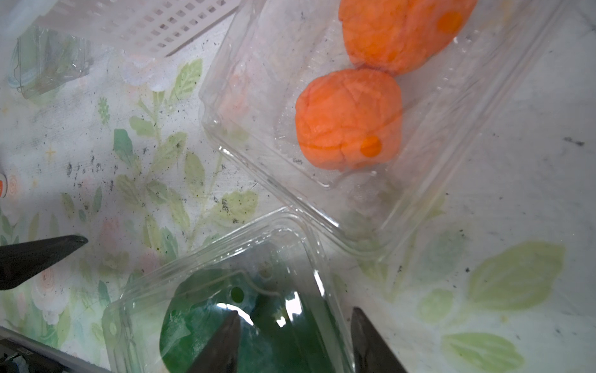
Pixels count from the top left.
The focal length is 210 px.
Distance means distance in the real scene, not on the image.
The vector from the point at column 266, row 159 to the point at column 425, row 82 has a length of 5 in.
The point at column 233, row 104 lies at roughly 8 in from the camera.
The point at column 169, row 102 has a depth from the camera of 9 in.
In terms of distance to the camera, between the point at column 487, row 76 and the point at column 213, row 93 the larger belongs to the point at column 213, row 93.
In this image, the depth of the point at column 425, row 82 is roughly 6 in.
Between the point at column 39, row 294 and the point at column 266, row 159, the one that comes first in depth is the point at column 266, row 159.
